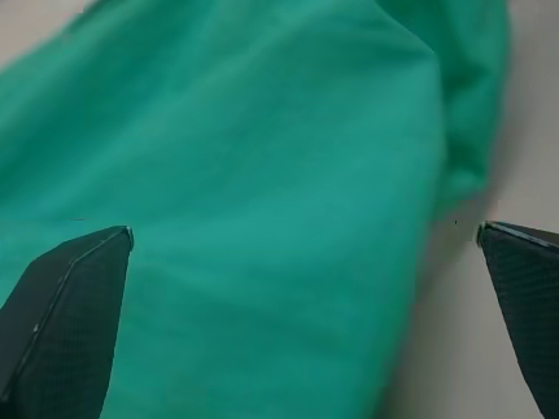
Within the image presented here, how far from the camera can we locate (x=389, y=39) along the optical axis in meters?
0.159

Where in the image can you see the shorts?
(262, 214)

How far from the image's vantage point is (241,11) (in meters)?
0.178

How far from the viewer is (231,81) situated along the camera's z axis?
164 millimetres

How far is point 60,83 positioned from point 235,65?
81 millimetres

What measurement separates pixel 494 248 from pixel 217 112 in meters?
0.095

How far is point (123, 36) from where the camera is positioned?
0.193 m

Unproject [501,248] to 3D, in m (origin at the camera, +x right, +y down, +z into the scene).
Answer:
(0.041, 0.007, 0.097)

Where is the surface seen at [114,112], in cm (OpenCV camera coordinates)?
(-6.4, -3.8, 19.3)

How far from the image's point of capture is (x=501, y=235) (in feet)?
0.316

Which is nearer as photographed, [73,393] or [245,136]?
[73,393]

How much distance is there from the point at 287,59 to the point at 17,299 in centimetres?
11.8

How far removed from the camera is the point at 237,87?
0.162 metres

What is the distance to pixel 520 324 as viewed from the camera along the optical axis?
0.091 meters

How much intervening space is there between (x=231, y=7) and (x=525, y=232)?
13.0 cm

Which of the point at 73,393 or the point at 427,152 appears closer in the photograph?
the point at 73,393

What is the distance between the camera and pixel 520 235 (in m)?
0.091

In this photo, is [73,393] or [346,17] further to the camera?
[346,17]
